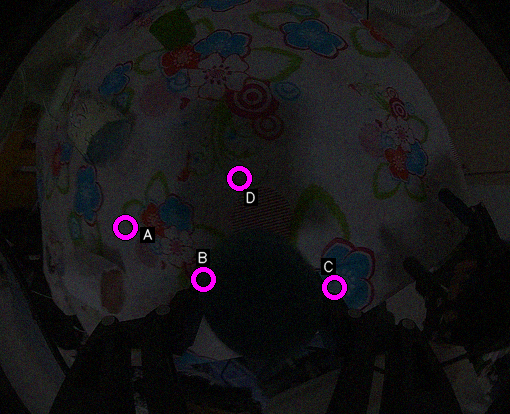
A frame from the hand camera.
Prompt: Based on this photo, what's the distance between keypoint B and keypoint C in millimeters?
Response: 152 mm

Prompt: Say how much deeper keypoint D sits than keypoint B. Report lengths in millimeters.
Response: 103 mm

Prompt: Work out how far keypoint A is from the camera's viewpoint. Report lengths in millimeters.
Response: 201 mm

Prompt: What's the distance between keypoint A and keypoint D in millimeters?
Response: 153 mm

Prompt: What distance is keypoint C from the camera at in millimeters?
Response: 183 mm

